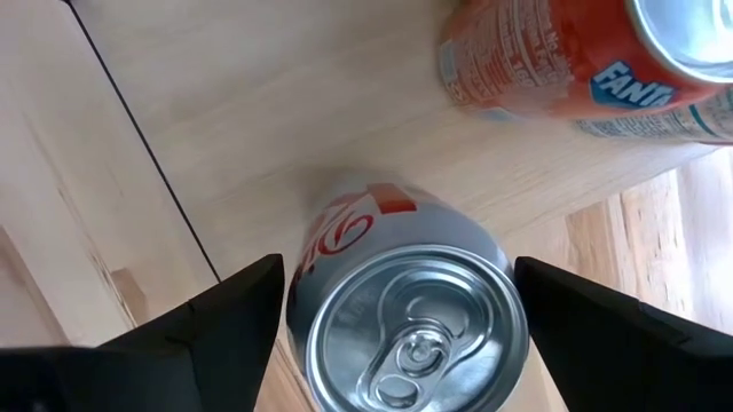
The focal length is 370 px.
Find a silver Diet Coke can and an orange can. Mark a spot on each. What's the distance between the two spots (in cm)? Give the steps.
Silver Diet Coke can: pixel (408, 322), depth ≈ 8.7 cm
Orange can: pixel (564, 58), depth ≈ 9.9 cm
Difference in the image plane ≈ 7.9 cm
Depth difference = 9.9 - 8.7 = 1.2 cm
Straight-line distance = √(difference in the image plane² + depth difference²) = √(7.9² + 1.2²) = 8.0 cm
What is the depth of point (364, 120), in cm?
19.7
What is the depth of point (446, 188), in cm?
21.0
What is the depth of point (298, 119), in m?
0.192
